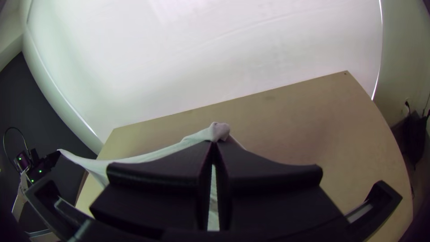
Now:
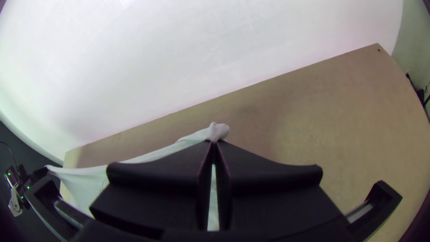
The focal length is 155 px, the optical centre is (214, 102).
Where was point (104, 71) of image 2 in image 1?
[202, 69]
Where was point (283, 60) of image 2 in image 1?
[289, 79]
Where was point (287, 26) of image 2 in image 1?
[291, 63]
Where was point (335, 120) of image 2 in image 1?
[308, 102]
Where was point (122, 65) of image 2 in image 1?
[215, 69]
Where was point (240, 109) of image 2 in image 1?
[267, 97]
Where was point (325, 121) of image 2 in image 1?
[303, 102]
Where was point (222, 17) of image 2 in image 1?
[264, 57]
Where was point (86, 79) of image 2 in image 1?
[188, 71]
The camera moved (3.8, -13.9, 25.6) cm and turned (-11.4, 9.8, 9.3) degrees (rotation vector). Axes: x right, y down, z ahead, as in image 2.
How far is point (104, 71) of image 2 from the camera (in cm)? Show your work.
In image 1: (202, 69)
Lens distortion: too large to triangulate
Depth by eye ≈ 20.7 cm
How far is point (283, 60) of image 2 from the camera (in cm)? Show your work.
In image 1: (289, 79)
Lens distortion: too large to triangulate
Depth by eye ≈ 22.6 cm
